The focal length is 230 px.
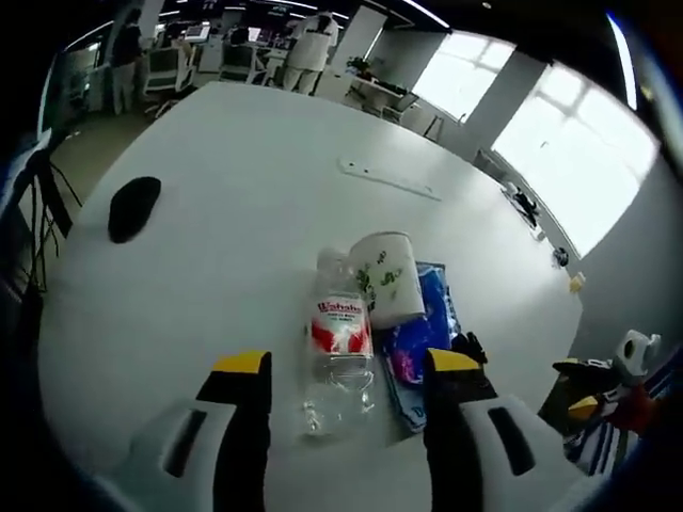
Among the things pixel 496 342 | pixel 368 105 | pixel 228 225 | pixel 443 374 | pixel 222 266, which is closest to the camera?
pixel 443 374

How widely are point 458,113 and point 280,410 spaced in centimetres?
401.5

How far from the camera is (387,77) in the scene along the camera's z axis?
420.5 cm

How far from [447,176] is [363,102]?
387.0 cm

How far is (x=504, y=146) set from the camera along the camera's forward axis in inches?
83.43

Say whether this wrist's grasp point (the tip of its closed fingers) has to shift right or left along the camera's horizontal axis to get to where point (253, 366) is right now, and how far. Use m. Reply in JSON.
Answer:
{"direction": "left", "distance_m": 0.044}

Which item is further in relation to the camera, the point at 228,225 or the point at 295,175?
the point at 295,175

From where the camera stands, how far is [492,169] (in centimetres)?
204.4

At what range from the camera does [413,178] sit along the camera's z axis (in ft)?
1.809

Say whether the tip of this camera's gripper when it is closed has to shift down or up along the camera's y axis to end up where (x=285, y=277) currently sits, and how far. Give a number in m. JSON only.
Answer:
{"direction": "up", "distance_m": 0.025}

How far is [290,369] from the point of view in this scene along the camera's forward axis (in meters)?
0.176

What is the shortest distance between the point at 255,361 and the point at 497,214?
3.141ft

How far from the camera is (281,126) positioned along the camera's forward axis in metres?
0.460

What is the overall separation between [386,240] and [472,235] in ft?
1.319

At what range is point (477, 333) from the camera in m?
0.296

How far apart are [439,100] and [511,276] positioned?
13.234 feet

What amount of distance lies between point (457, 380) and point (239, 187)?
12.83 inches

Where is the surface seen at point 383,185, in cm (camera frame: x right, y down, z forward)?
(7.6, -14.5, 45.4)

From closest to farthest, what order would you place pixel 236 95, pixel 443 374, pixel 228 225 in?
1. pixel 443 374
2. pixel 228 225
3. pixel 236 95

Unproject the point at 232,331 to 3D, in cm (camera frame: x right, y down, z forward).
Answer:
(-10.3, 6.9, 17.4)

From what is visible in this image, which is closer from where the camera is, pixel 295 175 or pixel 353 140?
pixel 295 175

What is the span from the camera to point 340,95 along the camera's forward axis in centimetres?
261.8

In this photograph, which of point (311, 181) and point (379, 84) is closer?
point (311, 181)

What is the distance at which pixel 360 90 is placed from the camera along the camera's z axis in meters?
3.736

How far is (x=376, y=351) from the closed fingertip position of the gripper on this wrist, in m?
0.113

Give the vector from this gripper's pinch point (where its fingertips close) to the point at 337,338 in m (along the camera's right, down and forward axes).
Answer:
(-0.005, 0.012, 0.034)

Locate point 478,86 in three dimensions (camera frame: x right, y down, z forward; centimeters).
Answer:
(204.0, -259.8, 231.1)
